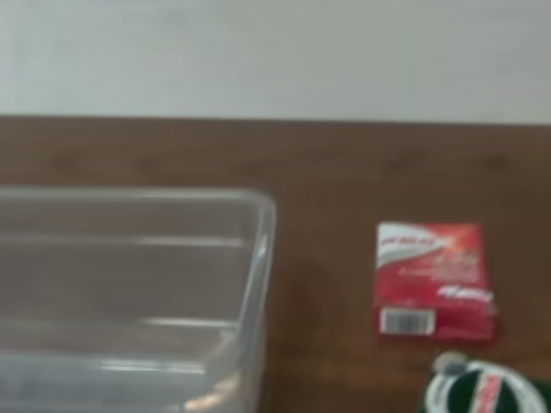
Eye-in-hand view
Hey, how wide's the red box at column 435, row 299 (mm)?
65
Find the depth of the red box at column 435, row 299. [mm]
348
